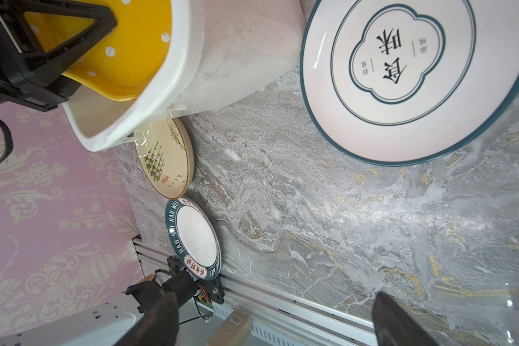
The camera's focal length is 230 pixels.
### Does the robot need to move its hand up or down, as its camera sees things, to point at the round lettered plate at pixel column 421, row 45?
Up

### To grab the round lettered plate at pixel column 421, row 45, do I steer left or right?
Right

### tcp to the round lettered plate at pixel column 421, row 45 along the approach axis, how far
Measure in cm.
Roughly 16.4cm

